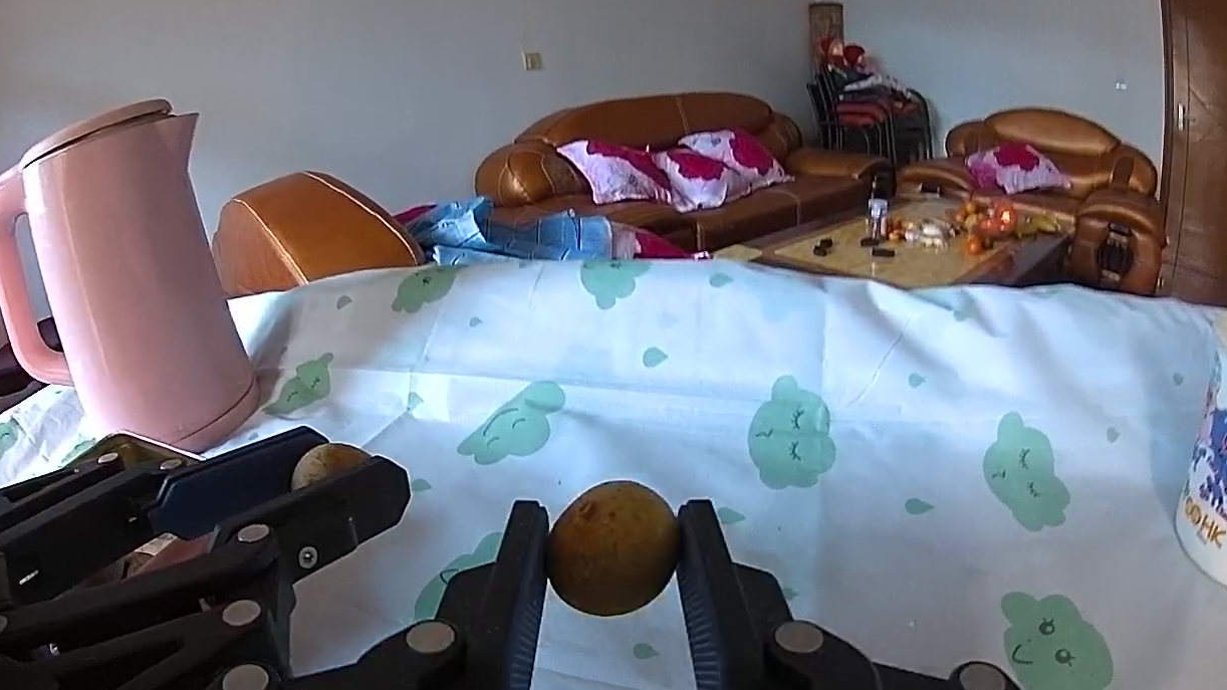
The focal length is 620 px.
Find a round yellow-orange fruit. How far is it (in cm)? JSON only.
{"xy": [612, 545], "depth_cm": 10.6}
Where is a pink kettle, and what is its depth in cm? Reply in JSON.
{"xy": [156, 364], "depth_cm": 31.4}
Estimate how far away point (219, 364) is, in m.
0.36
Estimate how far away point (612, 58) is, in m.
2.98
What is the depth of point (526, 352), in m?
0.36
